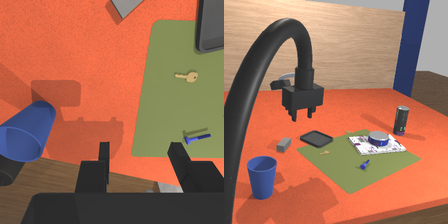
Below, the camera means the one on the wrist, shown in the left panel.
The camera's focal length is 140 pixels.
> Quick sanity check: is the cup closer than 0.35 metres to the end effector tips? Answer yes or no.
Yes.
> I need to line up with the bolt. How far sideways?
0.178 metres to the right.
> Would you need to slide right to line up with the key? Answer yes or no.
Yes.
